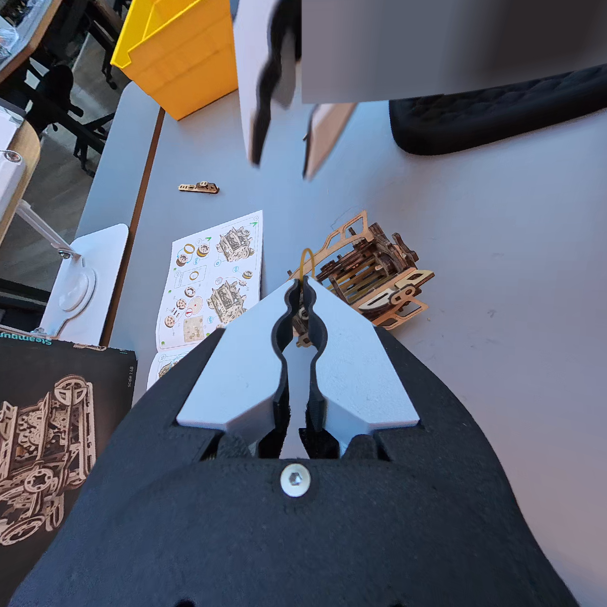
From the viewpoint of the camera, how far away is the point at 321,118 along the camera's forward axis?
0.128 metres

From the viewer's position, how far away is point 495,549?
0.137 feet

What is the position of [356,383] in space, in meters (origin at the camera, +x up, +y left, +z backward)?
(-0.023, -0.015, -0.075)

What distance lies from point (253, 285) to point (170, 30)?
35.5cm

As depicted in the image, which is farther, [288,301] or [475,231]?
[475,231]

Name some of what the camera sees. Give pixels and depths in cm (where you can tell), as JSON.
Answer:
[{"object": "yellow rubber band", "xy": [308, 259]}, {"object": "partly built wooden model", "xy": [371, 272], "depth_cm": 17.3}, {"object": "grey table", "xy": [492, 328], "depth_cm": 17.8}, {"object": "instruction sheet", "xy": [213, 282], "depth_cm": 29.0}, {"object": "yellow bin", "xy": [177, 56], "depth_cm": 35.2}]

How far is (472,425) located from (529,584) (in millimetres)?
28

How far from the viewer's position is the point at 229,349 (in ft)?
0.284

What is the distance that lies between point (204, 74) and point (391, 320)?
0.452m

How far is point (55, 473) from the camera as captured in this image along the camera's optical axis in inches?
8.50

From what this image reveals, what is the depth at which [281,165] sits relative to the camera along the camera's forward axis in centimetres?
31.2

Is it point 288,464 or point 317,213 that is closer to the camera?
point 288,464

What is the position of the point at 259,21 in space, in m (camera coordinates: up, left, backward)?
(0.138, 0.022, -0.125)

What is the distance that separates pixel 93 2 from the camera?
2025 mm

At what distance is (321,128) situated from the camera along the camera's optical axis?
0.429ft

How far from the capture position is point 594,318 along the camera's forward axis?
0.159 m

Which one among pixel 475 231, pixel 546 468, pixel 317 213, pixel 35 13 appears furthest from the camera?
pixel 35 13

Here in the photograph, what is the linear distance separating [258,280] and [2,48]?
2.487 m
